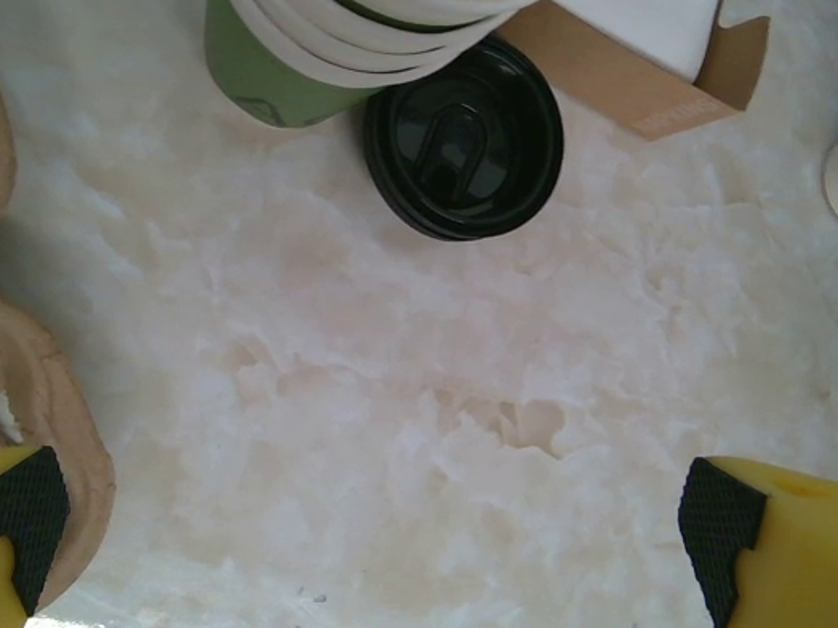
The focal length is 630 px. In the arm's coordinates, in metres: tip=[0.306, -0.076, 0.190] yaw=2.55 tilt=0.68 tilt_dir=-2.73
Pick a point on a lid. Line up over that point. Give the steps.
Lid: pixel (462, 141)
Spot straight below the gripper: (197, 378)
Error right in the image ≈ 0.110 m
Error up in the image ≈ 0.105 m
Image right, in the arm's axes = (cos(yaw), sin(yaw)) = (cos(2.55), sin(2.55)) = (-0.830, 0.558)
Image up, in the arm's axes = (-sin(yaw), cos(yaw)) = (-0.558, -0.830)
Move = error right × image right + error up × image up = 0.110 × (-0.830, 0.558) + 0.105 × (-0.558, -0.830) = (-0.150, -0.026) m
Goal = tip + move = (0.306, -0.076) + (-0.150, -0.026) = (0.156, -0.102) m
Length of the move = √((-0.150)² + (-0.026)²) = 0.152 m
Already lined up (within 0.02 m)? 0.152 ≥ 0.02, so no
